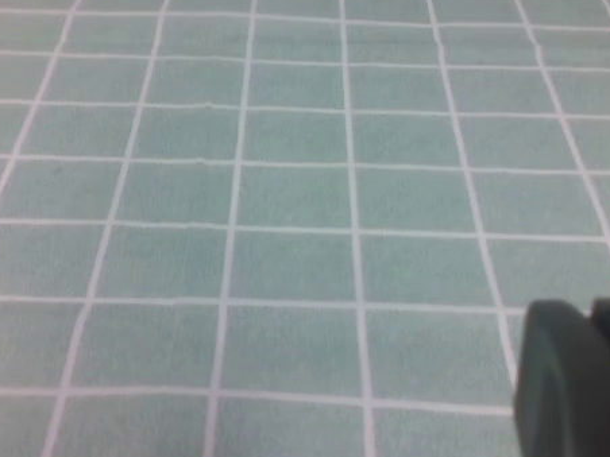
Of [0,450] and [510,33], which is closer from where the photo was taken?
[0,450]

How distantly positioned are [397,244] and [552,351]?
0.22 m

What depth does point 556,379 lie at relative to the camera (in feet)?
0.34

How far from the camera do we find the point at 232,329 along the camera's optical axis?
0.947 ft

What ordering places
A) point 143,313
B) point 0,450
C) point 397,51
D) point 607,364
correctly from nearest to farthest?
point 607,364, point 0,450, point 143,313, point 397,51

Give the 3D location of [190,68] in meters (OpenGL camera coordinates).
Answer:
(-0.058, 0.082, -0.414)

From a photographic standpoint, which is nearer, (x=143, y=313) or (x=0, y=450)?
(x=0, y=450)

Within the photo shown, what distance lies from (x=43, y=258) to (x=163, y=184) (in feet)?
0.20

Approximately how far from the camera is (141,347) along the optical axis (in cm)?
28.1

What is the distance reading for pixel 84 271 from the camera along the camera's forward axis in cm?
30.6

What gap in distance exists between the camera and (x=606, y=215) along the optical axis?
34.6 centimetres

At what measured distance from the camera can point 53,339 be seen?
0.28 m

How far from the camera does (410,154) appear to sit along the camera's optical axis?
370mm

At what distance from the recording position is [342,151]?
1.208 feet

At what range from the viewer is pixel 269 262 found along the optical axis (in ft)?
1.03

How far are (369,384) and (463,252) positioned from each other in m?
0.08

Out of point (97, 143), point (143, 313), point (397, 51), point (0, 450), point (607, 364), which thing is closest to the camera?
point (607, 364)

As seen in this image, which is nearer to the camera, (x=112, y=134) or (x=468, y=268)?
(x=468, y=268)

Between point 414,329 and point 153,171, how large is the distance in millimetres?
134

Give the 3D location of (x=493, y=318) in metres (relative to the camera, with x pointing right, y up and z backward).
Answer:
(0.068, -0.033, -0.299)

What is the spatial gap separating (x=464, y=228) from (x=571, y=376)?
242 mm

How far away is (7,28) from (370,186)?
0.22 metres

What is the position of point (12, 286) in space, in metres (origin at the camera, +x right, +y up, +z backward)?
(-0.107, -0.021, -0.299)
